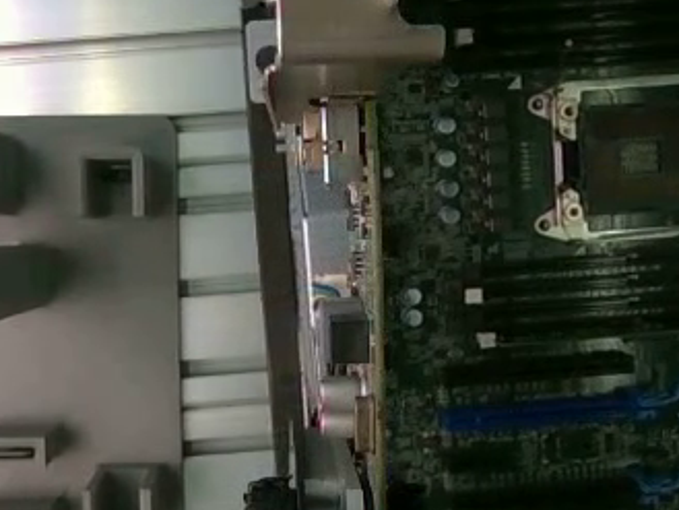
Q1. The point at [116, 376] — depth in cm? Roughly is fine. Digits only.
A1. 39

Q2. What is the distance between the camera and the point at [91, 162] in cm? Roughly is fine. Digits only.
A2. 35

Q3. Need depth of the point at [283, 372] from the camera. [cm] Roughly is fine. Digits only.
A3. 38

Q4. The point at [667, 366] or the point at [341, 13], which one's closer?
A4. point at [341, 13]

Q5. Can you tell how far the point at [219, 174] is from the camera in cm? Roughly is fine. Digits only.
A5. 39

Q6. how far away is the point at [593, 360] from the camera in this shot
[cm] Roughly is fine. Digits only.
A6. 39

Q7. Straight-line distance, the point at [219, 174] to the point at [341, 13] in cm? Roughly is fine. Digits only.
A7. 26

